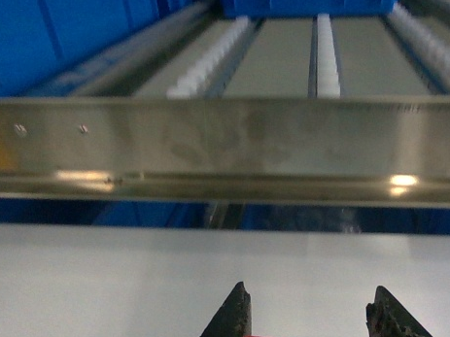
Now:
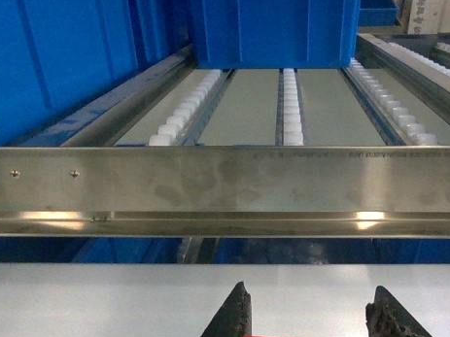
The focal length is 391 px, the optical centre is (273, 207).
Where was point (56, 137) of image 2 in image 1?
[64, 88]
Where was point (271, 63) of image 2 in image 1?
[304, 9]
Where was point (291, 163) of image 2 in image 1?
[326, 118]
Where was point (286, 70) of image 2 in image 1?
[320, 17]
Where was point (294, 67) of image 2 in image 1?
[329, 13]
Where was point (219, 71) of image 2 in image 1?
[246, 19]
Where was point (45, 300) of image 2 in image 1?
[62, 264]
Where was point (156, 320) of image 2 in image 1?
[176, 290]
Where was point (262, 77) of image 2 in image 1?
[295, 25]
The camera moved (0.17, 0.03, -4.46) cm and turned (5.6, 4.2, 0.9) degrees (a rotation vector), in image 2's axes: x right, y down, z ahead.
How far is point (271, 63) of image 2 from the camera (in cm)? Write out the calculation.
Same point in image 1: (304, 9)
Lens distortion: small
With the camera's turn undone = (304, 9) rotated by (-5.6, -4.2, -0.9) degrees = (272, 55)
Disparity in y = 55 - 63 = -8 px, too small to triangulate
Depth by eye ≈ 79.5 cm
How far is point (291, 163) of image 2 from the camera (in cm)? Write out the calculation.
Same point in image 1: (326, 118)
Lens distortion: small
With the camera's turn undone = (326, 118) rotated by (-5.6, -4.2, -0.9) degrees = (295, 157)
Disparity in y = 157 - 163 = -6 px, too small to triangulate
Depth by eye ≈ 34.5 cm
